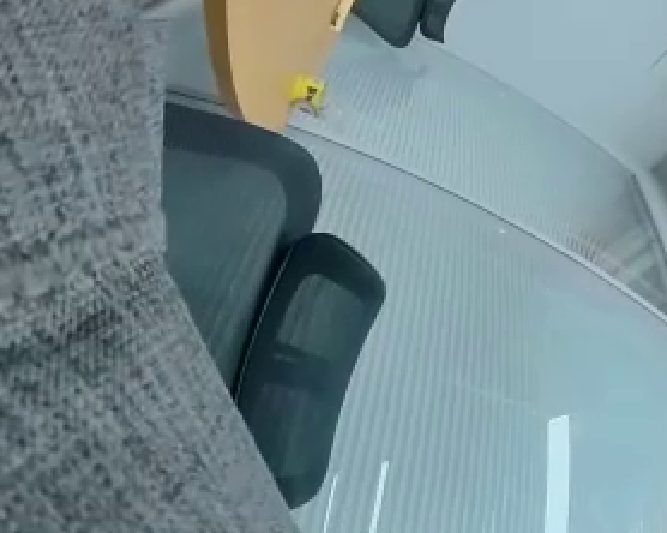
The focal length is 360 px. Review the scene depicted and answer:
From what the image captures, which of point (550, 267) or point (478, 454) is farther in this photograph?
point (550, 267)

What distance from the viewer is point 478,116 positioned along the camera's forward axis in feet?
4.27

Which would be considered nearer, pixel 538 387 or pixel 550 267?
pixel 538 387

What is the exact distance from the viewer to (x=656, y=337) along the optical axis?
3.177ft

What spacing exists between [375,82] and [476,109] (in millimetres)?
412

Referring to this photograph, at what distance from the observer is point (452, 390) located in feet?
2.12

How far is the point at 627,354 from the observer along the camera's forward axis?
87.1 centimetres

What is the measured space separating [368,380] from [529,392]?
0.38 m

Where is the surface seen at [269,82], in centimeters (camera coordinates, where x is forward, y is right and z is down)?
(55.3, -9.6, -28.4)

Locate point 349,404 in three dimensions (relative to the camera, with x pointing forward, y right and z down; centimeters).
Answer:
(57.6, 2.6, 23.1)

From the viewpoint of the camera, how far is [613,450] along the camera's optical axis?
2.207 ft

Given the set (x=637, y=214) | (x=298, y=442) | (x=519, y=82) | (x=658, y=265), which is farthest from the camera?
(x=519, y=82)

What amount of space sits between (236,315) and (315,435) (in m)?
0.19

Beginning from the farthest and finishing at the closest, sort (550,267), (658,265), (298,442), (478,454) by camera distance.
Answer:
(658,265) → (550,267) → (478,454) → (298,442)

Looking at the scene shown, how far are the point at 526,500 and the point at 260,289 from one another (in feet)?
2.10

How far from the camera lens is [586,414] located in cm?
70.7

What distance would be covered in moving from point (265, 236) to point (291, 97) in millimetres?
431

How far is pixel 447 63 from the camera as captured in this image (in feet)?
4.97

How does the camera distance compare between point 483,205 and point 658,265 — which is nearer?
point 483,205

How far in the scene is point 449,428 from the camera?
0.60m

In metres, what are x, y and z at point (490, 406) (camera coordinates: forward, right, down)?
(0.647, 0.318, 0.270)

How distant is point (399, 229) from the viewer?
2.748 ft

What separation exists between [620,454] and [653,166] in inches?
76.66
